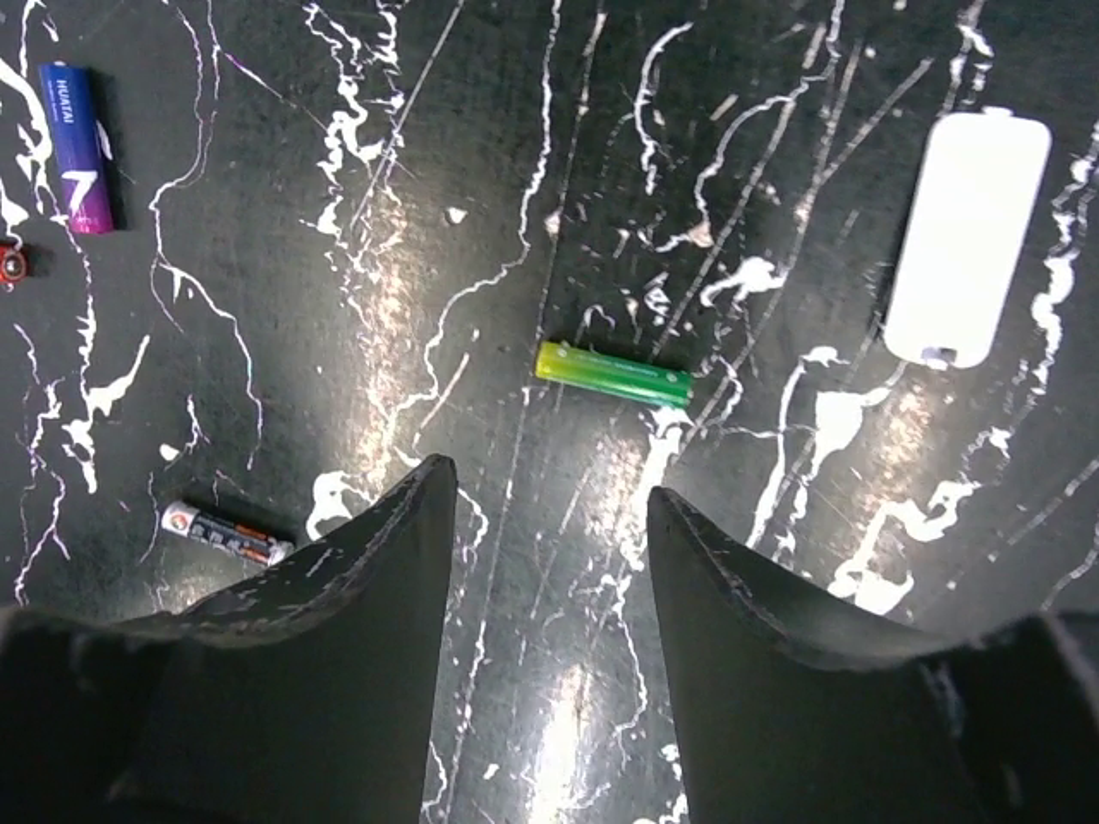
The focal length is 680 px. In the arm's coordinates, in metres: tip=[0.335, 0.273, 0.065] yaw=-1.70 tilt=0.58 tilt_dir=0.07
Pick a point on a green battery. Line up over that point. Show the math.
Green battery: at (577, 368)
Spot straight below the gripper: (575, 429)
Error right in the image ≈ 0.001 m
Error up in the image ≈ 0.021 m
Image right, in the arm's axes = (cos(yaw), sin(yaw)) = (cos(-1.70), sin(-1.70)) = (-0.129, -0.992)
Image up, in the arm's axes = (-sin(yaw), cos(yaw)) = (0.992, -0.129)
Move = error right × image right + error up × image up = 0.001 × (-0.129, -0.992) + 0.021 × (0.992, -0.129) = (0.021, -0.004) m
New position = tip + move = (0.335, 0.273) + (0.021, -0.004) = (0.356, 0.269) m
Distance to move = √(0.021² + (-0.004)²) = 0.021 m
Lined up before moving (within 0.02 m)? 0.021 ≥ 0.02, so no
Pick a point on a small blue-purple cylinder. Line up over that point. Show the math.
Small blue-purple cylinder: at (71, 112)
Spot straight below the gripper: (575, 429)
Error right in the image ≈ -0.134 m
Error up in the image ≈ 0.091 m
Image right, in the arm's axes = (cos(yaw), sin(yaw)) = (cos(-1.70), sin(-1.70)) = (-0.129, -0.992)
Image up, in the arm's axes = (-sin(yaw), cos(yaw)) = (0.992, -0.129)
Move = error right × image right + error up × image up = -0.134 × (-0.129, -0.992) + 0.091 × (0.992, -0.129) = (0.108, 0.121) m
New position = tip + move = (0.335, 0.273) + (0.108, 0.121) = (0.443, 0.394) m
Distance to move = √(0.108² + 0.121²) = 0.162 m
Lined up before moving (within 0.02 m)? 0.162 ≥ 0.02, so no
